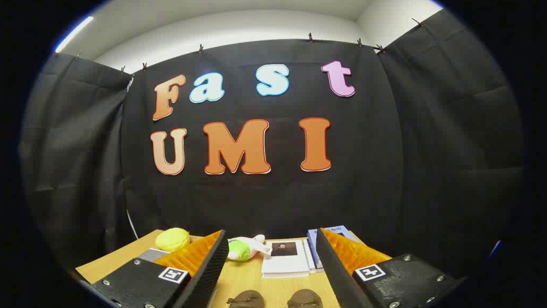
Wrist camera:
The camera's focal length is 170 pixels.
### Identify whichever of the point at (184,65) and the white booklet near (284,260) lies farther from the camera. Reply in plain English.
the point at (184,65)

### how far apart the point at (336,128) and the point at (388,94)
Reply in plain English.
Straight line: 46.9 cm.

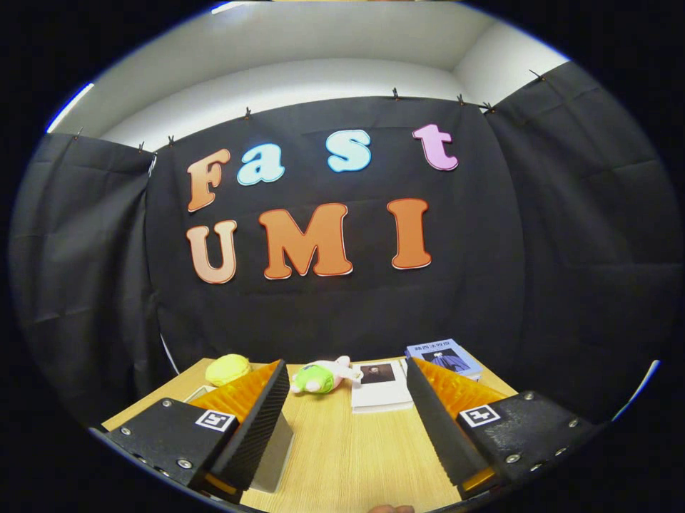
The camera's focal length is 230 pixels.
### Identify whichever of the white book near (381,385) and the black cloth wall near (340,299) lies farther from the camera. Reply in plain English.
the black cloth wall

### how far apart the blue book near (444,358) and the white book near (381,385)
Reply in plain English.
Straight line: 19.3 cm.

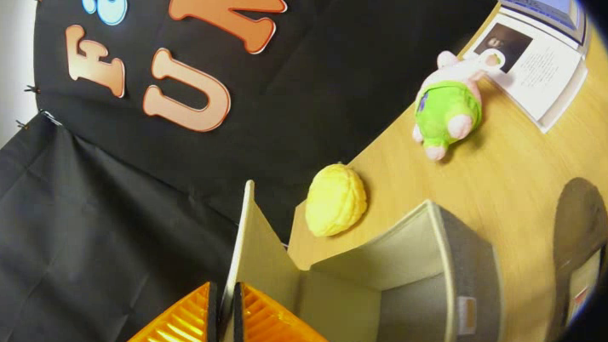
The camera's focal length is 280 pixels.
### Identify whichever of the round yellow toy near (336,200) and the point at (387,145) lies farther from the camera. Reply in plain English.
the point at (387,145)

### how far apart the point at (320,22) and the round yellow toy near (336,200)
Reply in plain English.
Straight line: 47.8 cm.

